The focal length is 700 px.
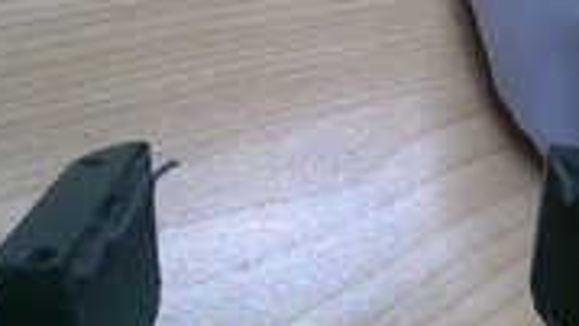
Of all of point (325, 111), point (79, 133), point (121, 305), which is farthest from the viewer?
point (325, 111)

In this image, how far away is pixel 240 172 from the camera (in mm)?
148

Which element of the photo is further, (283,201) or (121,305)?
(283,201)

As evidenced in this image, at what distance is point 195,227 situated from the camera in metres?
0.14

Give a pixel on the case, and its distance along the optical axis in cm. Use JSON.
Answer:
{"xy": [570, 46], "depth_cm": 16.0}

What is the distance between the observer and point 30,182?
5.22 inches

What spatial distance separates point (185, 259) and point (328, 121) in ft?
0.16

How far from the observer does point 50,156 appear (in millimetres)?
136

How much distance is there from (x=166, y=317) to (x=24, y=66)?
0.06 meters

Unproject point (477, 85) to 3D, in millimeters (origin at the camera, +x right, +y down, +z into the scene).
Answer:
(49, -20, 185)

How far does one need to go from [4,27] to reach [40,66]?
1.2 centimetres

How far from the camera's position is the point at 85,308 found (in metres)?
0.07

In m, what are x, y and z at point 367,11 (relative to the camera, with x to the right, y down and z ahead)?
(0.020, -0.039, 0.186)

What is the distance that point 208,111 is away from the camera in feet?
0.51

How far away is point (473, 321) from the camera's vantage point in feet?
0.48

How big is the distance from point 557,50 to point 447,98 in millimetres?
29

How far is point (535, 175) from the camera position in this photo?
0.573ft
